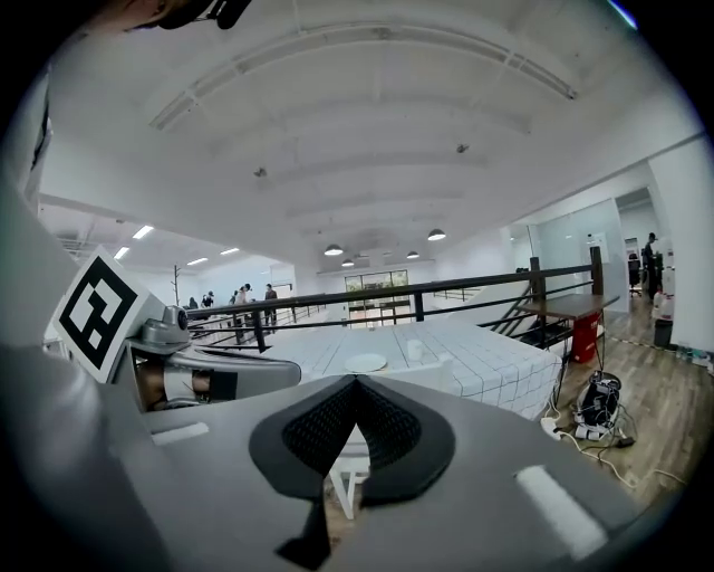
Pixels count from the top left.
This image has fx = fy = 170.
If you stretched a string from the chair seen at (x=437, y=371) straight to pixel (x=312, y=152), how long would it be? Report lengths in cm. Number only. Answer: 337.4
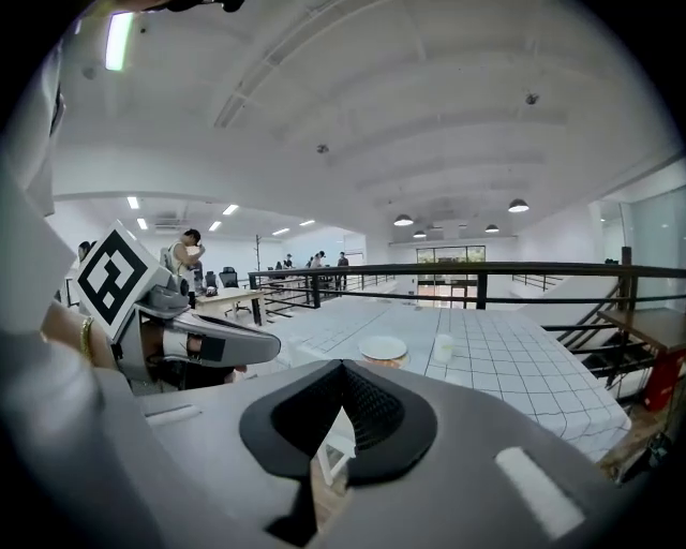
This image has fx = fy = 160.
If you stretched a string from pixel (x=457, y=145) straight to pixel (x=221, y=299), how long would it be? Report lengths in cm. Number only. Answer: 471.1
